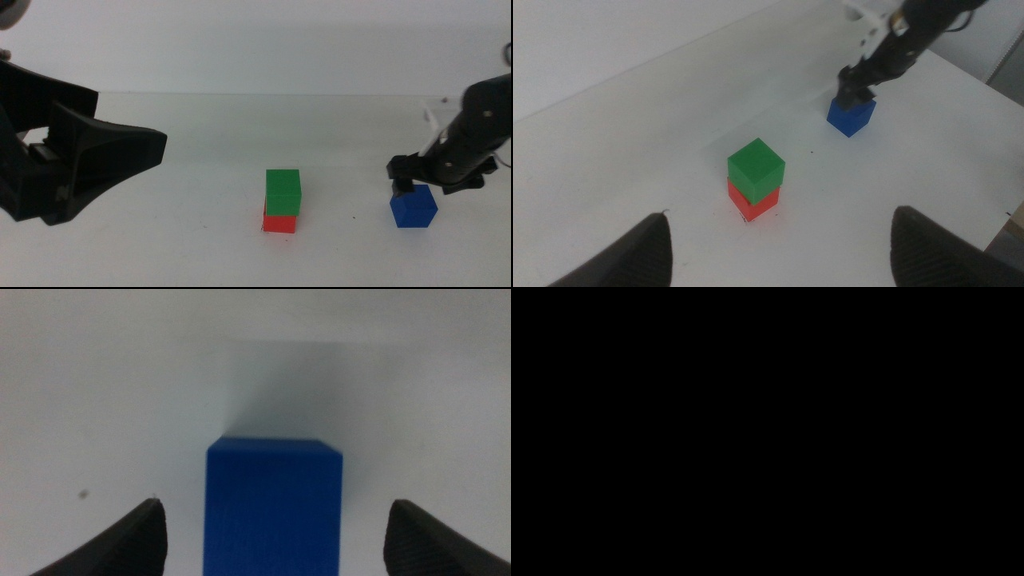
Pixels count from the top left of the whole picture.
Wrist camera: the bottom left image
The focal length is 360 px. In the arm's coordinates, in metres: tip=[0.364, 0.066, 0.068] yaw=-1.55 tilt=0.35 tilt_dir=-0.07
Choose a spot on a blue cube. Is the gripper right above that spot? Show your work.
Blue cube: pixel (274, 504)
Spot straight below the gripper: (271, 526)
Offset right in the picture ≈ 0.000 m
Offset up in the picture ≈ 0.008 m
Picture right, in the arm's axes = (cos(yaw), sin(yaw)) = (cos(-1.55), sin(-1.55)) = (0.021, -1.000)
Picture up, in the arm's axes = (-sin(yaw), cos(yaw)) = (1.000, 0.021)
Move = offset right × picture right + offset up × picture up = 0.000 × (0.021, -1.000) + 0.008 × (1.000, 0.021) = (0.008, 0.000) m
New position = tip + move = (0.364, 0.066) + (0.008, 0.000) = (0.372, 0.066) m
Distance to move = √(0.008² + 0.000²) = 0.008 m
Lined up (within 0.02 m)? 0.008 < 0.02, so yes
